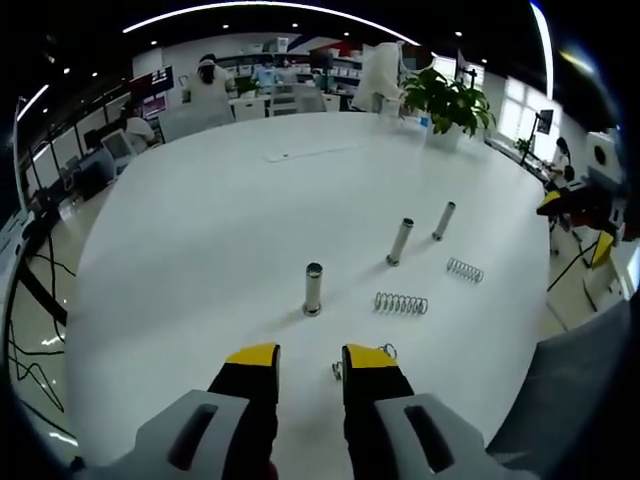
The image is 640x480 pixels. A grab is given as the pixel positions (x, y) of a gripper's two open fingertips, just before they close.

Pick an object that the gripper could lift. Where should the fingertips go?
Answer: [[380, 245], [416, 242]]

